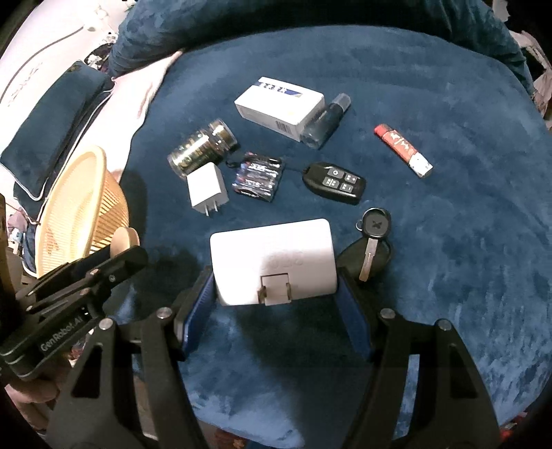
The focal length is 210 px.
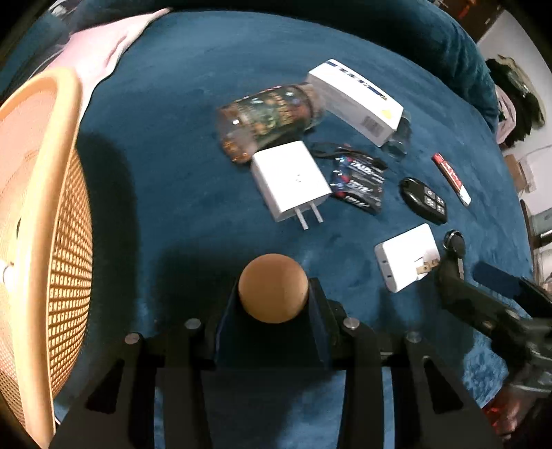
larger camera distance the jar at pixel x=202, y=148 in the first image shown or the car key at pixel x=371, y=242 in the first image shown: The jar
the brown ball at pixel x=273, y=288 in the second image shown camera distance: 0.108 m
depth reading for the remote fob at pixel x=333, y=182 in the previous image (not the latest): 0.201 m
